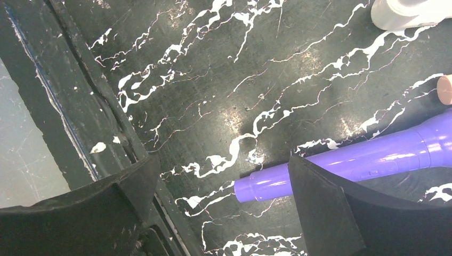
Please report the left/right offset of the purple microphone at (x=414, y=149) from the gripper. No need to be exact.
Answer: 16 centimetres right.
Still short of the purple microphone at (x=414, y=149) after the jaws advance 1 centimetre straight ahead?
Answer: Yes.
